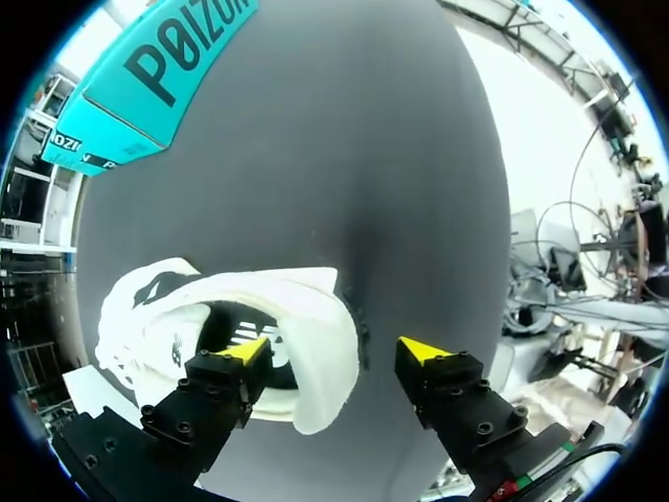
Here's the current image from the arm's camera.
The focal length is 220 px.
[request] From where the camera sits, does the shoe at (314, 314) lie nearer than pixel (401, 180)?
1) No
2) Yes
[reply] 2
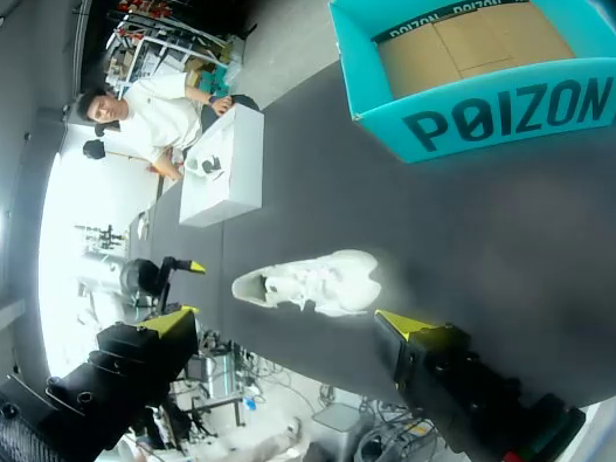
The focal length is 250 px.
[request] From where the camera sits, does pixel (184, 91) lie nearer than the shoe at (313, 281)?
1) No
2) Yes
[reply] 1
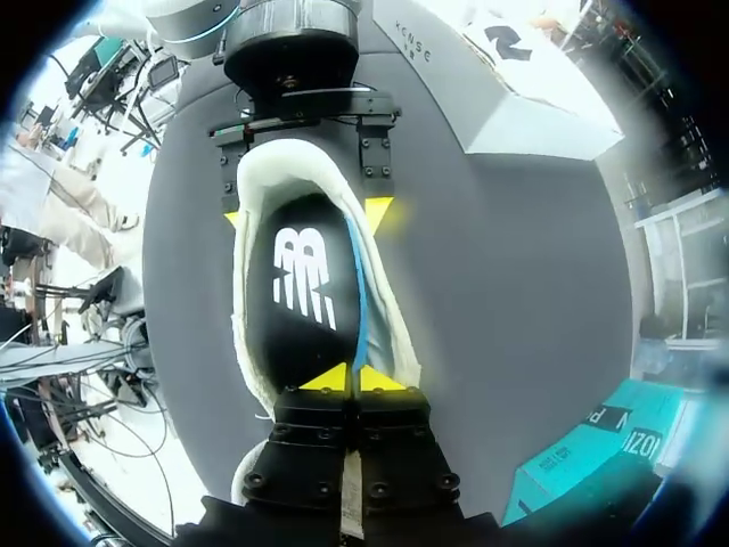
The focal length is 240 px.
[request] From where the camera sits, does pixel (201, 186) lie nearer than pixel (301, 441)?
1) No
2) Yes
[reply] 1
